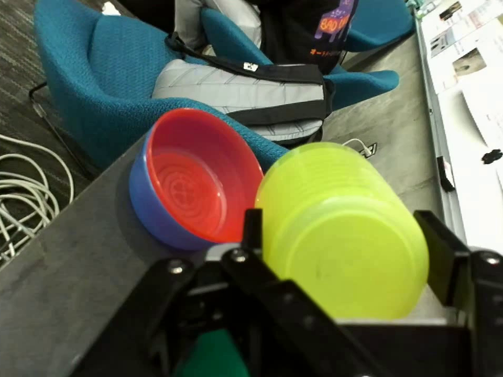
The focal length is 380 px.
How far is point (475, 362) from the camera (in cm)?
7.3
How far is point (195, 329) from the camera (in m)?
0.113
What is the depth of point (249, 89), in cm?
101.7
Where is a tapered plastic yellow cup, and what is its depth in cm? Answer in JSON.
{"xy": [345, 245], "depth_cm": 13.9}
